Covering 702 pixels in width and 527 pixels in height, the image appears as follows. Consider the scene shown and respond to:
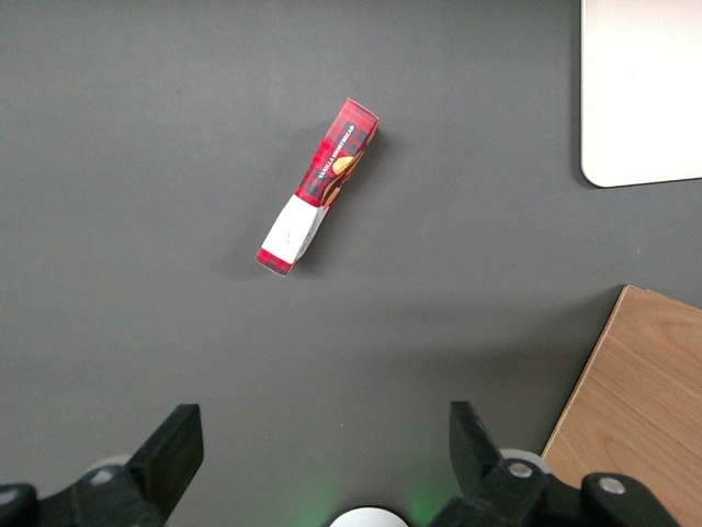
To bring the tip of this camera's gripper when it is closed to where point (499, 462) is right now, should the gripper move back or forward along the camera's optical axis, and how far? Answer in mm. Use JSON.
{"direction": "back", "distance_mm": 55}

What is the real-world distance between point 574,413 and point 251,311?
1.561 feet

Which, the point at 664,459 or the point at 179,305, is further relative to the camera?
the point at 179,305

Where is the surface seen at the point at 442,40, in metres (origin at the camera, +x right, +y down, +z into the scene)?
(0.111, -0.287, 0.531)

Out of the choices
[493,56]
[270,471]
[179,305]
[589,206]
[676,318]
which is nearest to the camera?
[676,318]

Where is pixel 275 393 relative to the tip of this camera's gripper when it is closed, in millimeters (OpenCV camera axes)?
(-105, 133, 471)

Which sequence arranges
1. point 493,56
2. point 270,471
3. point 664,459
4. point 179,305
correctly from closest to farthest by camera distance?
point 664,459 < point 493,56 < point 179,305 < point 270,471

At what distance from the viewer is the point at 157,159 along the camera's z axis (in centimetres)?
56.8

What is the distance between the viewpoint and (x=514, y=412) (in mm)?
631

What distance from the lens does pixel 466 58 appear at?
53.5 cm

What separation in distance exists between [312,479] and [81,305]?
1.419 feet

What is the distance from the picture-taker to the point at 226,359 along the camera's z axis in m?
0.626

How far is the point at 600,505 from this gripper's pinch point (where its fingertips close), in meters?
0.098

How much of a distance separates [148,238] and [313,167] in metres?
0.280

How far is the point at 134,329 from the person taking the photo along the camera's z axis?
2.031 ft

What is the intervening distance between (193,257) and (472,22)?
18.77 inches

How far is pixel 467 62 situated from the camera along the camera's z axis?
53.6 cm

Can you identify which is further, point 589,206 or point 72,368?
point 72,368

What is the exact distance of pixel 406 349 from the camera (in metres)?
0.616

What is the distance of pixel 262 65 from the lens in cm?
54.2

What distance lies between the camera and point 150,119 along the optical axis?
1.830ft

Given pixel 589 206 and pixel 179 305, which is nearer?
pixel 589 206

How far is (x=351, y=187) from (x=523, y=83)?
0.255m

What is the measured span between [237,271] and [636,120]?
56.6 cm

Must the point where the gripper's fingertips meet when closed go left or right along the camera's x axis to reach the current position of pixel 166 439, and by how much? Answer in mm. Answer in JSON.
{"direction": "left", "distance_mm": 42}

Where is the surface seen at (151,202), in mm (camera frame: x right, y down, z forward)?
(-277, -91, 580)

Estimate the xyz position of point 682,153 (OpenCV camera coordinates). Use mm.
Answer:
(428, -151, 551)
